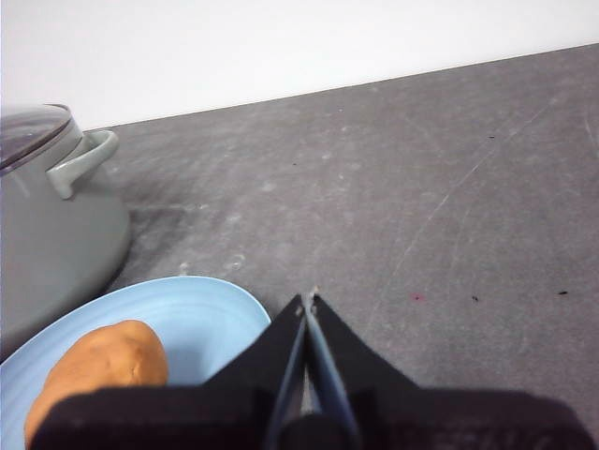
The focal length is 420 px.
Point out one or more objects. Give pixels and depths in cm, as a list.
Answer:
- plate (201,323): 31.1 cm

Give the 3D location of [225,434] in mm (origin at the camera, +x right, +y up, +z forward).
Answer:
(-10, -26, 53)

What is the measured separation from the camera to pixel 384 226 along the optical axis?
0.37 m

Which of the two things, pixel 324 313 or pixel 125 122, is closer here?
pixel 324 313

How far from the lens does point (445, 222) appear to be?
352mm

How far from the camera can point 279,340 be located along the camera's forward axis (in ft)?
0.32

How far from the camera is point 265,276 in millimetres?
348

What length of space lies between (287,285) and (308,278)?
0.056 ft

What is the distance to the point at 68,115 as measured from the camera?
1.165 feet

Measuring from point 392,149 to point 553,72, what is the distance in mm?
271

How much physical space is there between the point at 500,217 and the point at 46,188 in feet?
1.14

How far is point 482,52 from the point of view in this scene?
2.174ft

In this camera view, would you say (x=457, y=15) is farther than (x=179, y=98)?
No

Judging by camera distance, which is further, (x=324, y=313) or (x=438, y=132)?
(x=438, y=132)

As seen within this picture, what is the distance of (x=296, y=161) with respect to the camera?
519 millimetres

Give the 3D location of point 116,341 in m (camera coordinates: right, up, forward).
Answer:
(-0.105, -0.065, 0.234)

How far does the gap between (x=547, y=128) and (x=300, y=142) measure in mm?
287

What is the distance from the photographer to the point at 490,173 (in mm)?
398
